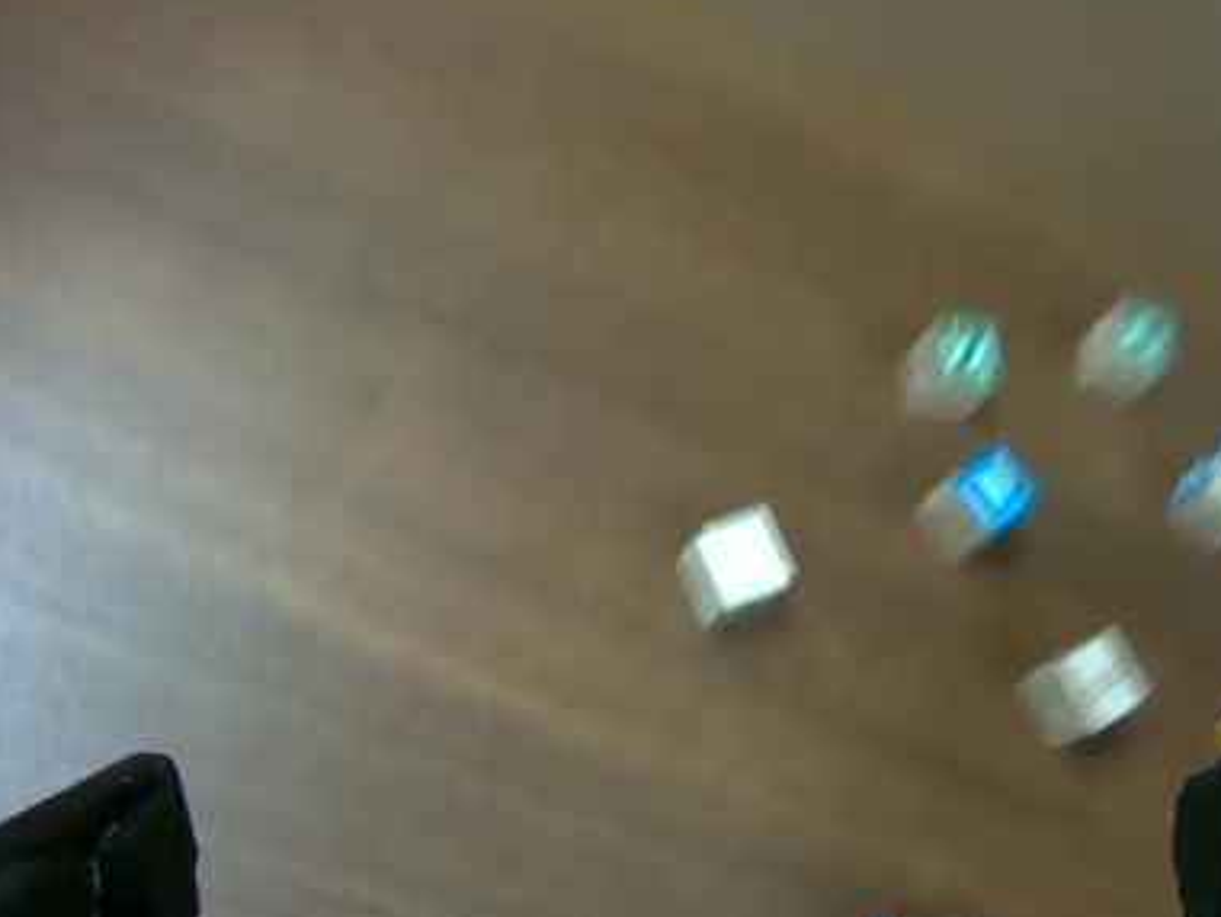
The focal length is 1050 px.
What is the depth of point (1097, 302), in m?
0.56
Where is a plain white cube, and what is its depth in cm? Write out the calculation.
Location: (735, 556)
Opposite edges: (687, 586), (784, 544)
Size in pixels = √((784 − 687)² + (586 − 544)²) = 106 px
True size ≈ 4.1 cm
Depth = focal length × true size ÷ size in pixels = 1050 × 4.1 ÷ 106 = 40.6 cm
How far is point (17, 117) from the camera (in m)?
0.42
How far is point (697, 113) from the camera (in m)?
0.54
